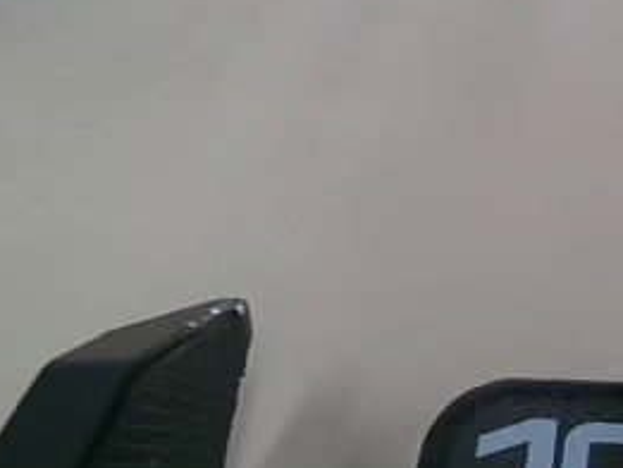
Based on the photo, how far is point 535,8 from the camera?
0.180m

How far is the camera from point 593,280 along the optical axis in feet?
0.412

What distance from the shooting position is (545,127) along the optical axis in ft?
0.500

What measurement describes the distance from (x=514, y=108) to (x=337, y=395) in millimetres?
64

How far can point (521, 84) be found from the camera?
0.163 meters

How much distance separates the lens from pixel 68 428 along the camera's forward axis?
7.1 cm

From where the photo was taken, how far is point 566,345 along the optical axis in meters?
0.118

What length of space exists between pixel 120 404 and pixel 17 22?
0.160 meters

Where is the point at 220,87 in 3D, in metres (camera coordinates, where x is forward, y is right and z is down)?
(0.181, -0.016, -0.027)

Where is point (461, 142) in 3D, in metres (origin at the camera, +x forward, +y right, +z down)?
(0.154, 0.025, -0.015)

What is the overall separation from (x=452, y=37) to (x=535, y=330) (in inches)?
3.01

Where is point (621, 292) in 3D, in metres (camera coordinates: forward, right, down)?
(0.123, 0.042, 0.008)

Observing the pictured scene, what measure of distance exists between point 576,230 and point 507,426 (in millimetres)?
44

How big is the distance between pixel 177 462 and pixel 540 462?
0.037 metres

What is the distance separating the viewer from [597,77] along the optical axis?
0.524 feet

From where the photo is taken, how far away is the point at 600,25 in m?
0.172

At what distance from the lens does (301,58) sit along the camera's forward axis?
7.18 inches
